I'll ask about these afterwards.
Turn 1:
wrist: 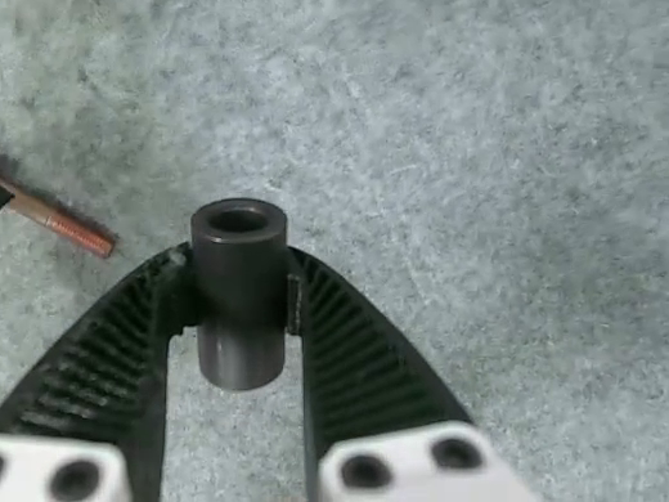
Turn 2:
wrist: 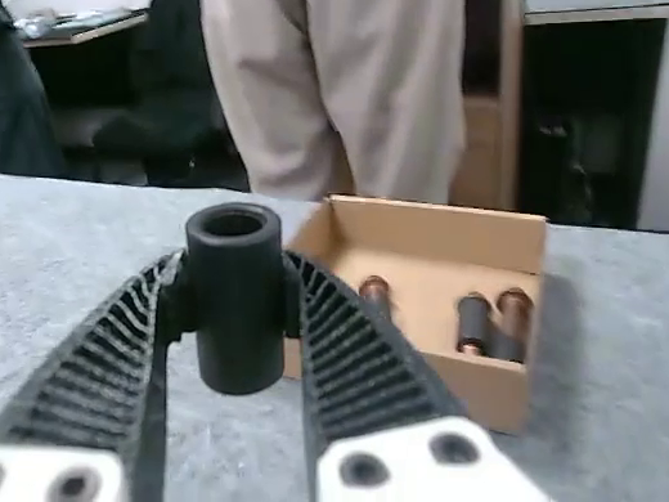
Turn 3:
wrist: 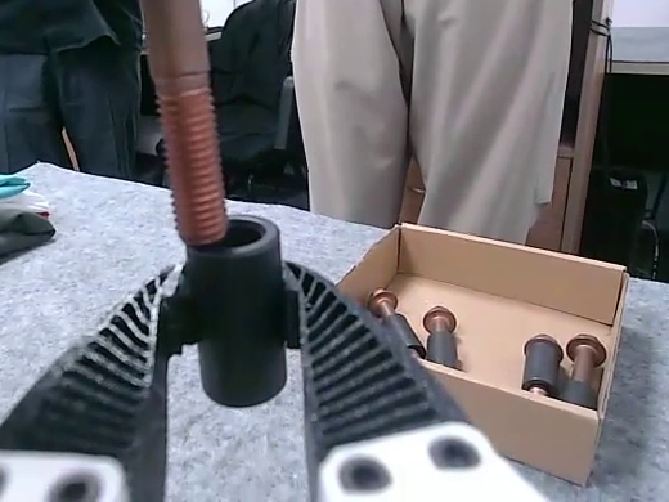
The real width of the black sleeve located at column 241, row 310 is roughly 2.4 centimeters.
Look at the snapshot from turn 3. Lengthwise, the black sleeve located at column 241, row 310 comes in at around 4.2 centimeters.
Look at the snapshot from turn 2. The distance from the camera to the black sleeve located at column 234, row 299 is 12.3 centimeters.
